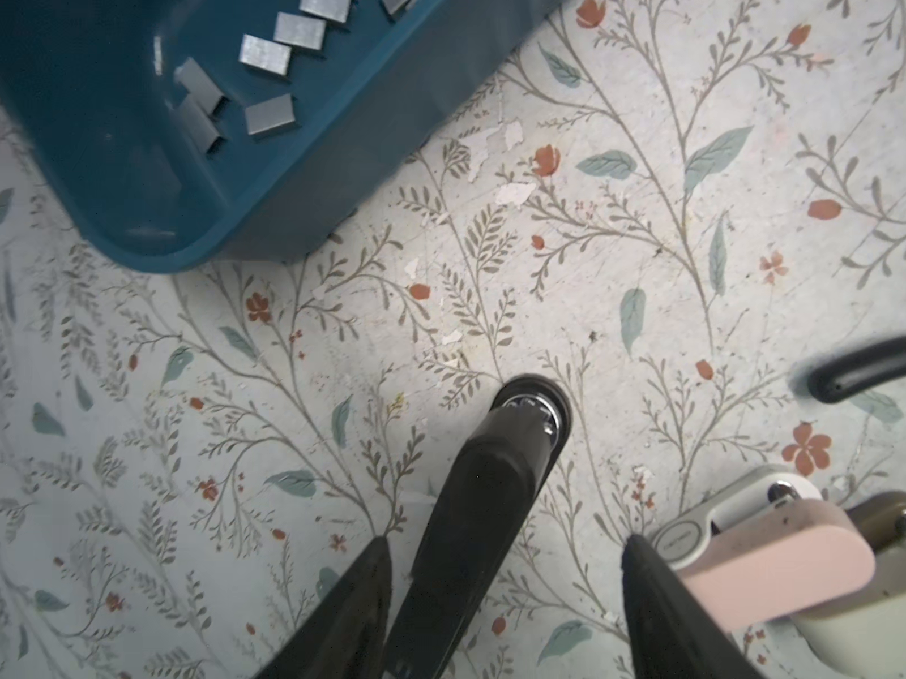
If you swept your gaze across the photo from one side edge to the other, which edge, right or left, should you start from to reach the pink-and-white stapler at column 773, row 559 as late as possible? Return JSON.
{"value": "left"}
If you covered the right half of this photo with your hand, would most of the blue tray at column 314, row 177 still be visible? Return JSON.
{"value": "yes"}
